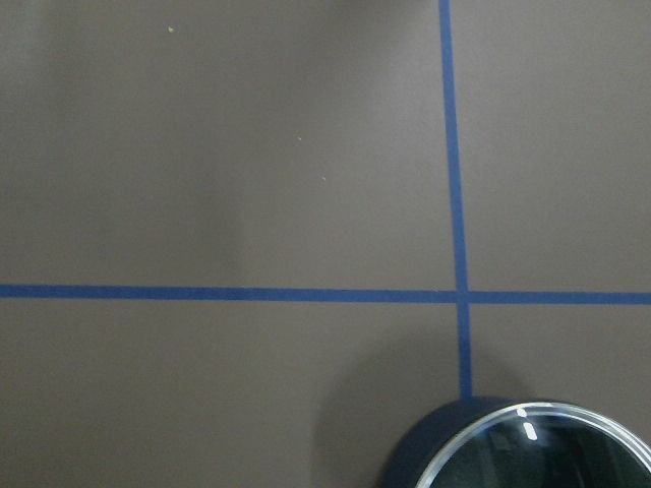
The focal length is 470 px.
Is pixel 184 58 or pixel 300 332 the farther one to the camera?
pixel 184 58

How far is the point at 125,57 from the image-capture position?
0.393m

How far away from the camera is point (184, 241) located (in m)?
0.366

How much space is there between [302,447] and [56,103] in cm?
33.2

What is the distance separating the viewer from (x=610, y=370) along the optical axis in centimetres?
37.5

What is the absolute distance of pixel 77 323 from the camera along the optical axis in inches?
13.66

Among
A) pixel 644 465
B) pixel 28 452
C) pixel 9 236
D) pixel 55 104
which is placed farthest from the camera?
pixel 55 104

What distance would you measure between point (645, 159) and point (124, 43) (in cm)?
46.2

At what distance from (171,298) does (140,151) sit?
0.121 metres

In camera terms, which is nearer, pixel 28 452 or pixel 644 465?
pixel 644 465

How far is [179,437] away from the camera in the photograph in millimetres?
338

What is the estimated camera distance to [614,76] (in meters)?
0.431

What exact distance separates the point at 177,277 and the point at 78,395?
108mm

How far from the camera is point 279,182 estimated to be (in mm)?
382

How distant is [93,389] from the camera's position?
33.9cm

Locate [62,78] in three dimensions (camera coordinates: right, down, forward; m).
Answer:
(-0.215, -0.137, 0.384)

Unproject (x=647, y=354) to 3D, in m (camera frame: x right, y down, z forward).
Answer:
(0.261, 0.088, 0.381)

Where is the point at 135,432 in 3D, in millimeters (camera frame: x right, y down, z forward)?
(-135, 133, 335)

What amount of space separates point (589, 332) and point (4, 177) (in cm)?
47.8

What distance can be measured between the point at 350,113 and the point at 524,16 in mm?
194

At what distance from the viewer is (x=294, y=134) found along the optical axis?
0.392 m

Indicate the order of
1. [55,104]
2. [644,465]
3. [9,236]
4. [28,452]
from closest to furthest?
[644,465]
[28,452]
[9,236]
[55,104]
